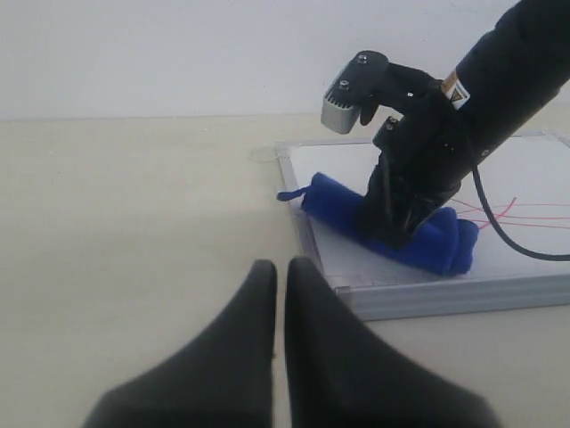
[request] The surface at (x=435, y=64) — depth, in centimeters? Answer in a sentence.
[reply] I'd estimate 71.4 cm.
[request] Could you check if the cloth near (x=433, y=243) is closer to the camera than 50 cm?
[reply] yes
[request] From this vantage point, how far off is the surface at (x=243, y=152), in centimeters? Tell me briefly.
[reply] 59.3 cm.
